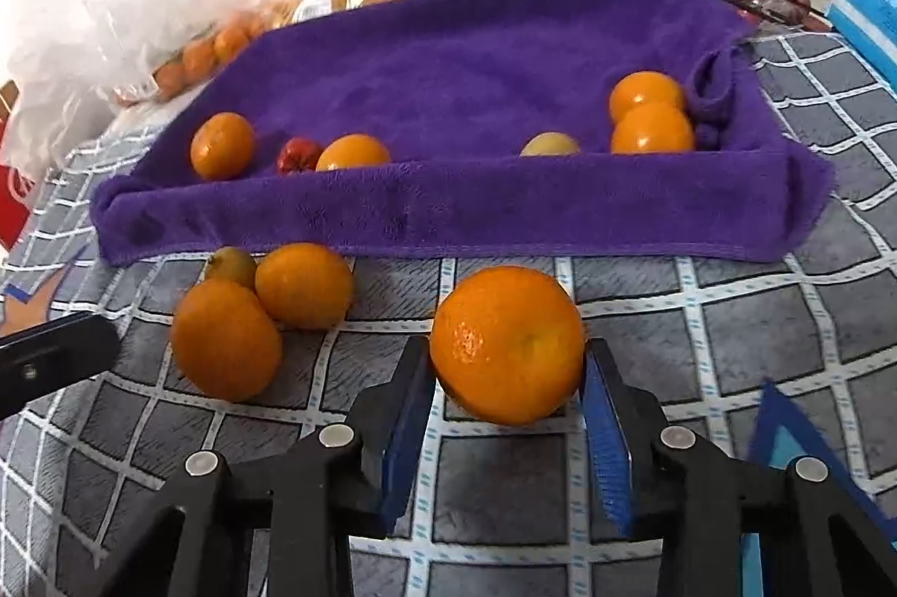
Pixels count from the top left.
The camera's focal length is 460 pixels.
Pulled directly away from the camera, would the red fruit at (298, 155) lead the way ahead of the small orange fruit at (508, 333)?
yes

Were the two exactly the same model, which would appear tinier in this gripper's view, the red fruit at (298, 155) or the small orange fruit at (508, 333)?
the red fruit

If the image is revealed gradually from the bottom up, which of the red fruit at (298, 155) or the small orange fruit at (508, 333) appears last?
the red fruit

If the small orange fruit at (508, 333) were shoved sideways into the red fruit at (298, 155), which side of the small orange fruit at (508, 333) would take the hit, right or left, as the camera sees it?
left

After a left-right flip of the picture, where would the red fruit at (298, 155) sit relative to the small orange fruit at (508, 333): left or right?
right

